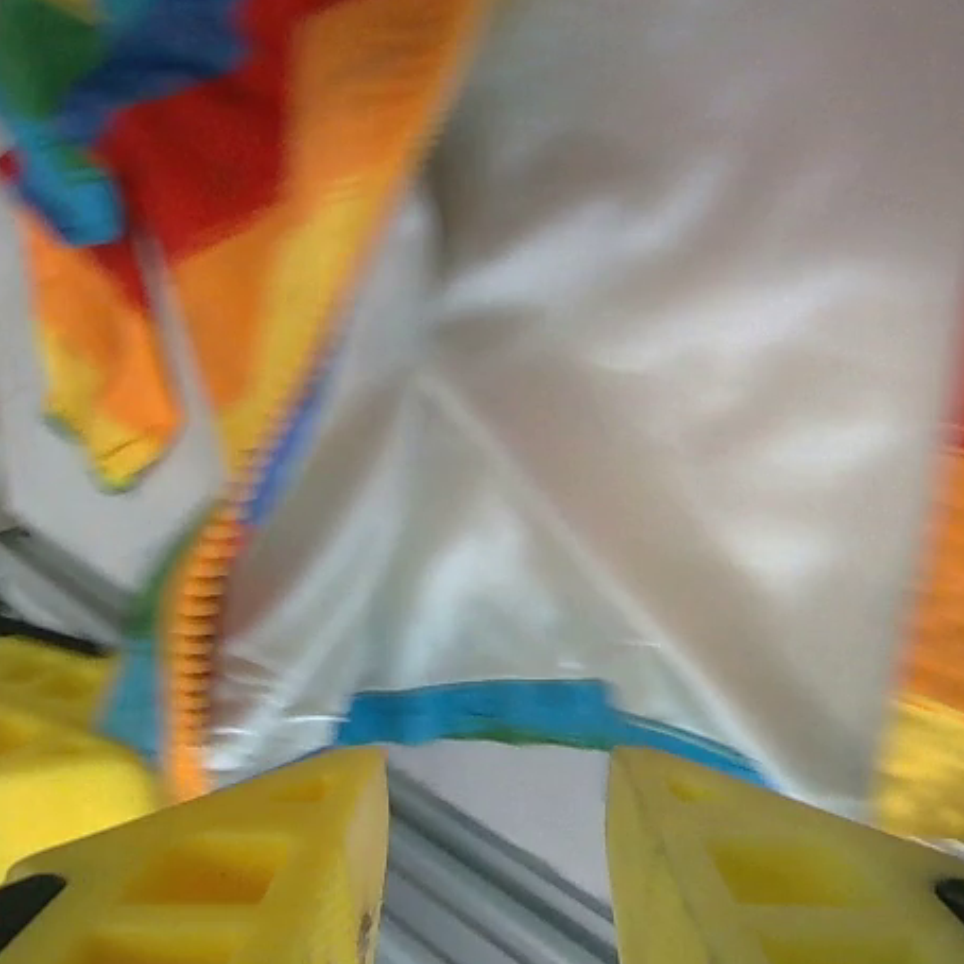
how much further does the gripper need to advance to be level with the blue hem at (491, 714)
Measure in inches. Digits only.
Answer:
6.2
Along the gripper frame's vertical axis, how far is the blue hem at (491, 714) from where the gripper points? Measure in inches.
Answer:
5.1 down
